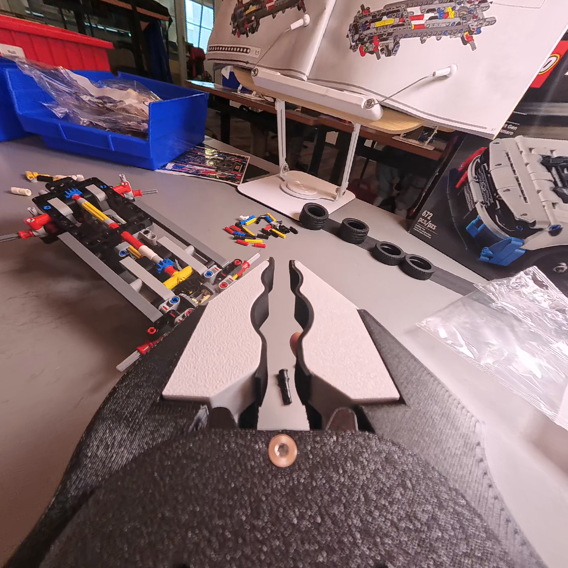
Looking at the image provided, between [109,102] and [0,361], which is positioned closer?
[0,361]

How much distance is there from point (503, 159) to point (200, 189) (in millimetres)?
442

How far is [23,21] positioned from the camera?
59.5 cm

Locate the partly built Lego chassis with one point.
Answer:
[123, 245]

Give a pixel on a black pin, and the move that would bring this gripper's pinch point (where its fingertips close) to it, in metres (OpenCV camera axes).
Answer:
(284, 385), offset (0.000, 0.090, 0.024)

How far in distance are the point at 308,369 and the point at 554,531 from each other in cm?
21.4

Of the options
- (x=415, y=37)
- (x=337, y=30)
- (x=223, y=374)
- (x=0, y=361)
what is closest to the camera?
(x=223, y=374)

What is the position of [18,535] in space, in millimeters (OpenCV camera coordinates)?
(-119, 113, 107)

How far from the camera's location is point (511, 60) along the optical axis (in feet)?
0.830

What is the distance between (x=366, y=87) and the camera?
0.991 ft

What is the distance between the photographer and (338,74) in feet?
1.032

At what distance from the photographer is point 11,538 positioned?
0.106 m

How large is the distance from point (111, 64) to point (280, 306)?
459.3 centimetres

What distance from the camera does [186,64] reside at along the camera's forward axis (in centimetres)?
489.1

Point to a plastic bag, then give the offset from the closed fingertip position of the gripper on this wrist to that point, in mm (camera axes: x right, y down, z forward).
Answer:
[507,338], offset (225, 69, 88)

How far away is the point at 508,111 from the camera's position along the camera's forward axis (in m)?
0.259

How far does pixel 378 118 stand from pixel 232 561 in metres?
0.399

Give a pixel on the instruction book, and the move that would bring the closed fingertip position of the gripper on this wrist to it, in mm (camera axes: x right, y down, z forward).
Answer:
(399, 46), offset (138, -270, 132)

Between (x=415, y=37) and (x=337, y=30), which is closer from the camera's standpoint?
(x=415, y=37)

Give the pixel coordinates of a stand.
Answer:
[295,190]

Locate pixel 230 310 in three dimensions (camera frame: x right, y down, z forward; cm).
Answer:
(-2.1, 1.0, 9.3)

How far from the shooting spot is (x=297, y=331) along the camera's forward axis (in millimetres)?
222
